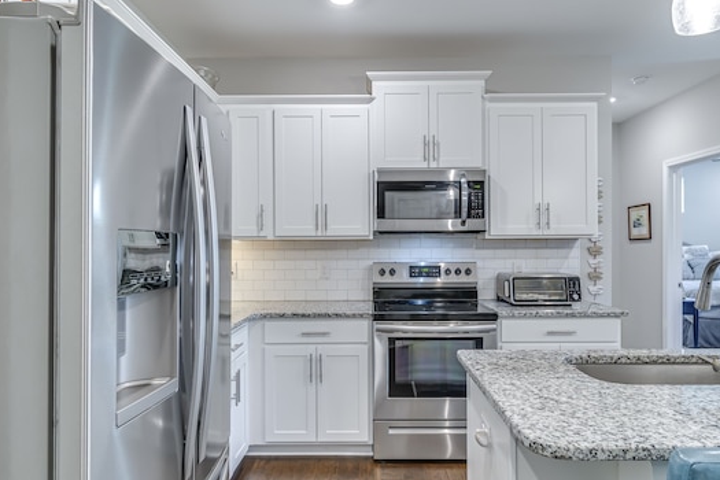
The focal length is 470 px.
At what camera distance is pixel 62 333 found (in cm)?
92

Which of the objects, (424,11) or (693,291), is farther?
(693,291)

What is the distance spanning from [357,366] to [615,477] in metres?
2.00

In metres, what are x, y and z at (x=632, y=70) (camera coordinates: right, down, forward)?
(2.26, -1.40, 3.88)

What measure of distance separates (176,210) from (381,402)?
80.2 inches

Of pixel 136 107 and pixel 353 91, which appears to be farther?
pixel 353 91

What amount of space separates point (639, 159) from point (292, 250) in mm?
4074

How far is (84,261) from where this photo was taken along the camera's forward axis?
3.00 feet

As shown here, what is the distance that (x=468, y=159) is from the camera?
3100mm

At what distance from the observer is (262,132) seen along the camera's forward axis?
317 cm

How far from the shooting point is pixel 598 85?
3477 mm

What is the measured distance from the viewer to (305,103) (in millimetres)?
3178

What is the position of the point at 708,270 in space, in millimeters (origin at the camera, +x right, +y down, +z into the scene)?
(956, 85, 1275)

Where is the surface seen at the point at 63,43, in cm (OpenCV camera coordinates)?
(-57, -38, 92)

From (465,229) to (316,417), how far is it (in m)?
1.52

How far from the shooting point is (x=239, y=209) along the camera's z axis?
10.4 ft

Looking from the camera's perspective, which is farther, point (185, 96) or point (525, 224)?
point (525, 224)

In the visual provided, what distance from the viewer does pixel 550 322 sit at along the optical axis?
2833 mm

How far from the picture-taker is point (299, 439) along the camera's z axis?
2887mm

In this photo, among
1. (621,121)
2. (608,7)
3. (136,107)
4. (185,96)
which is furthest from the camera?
(621,121)

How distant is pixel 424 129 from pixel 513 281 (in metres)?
1.17

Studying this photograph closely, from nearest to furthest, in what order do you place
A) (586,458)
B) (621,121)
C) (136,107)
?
(586,458) < (136,107) < (621,121)

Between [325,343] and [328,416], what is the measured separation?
0.44 metres
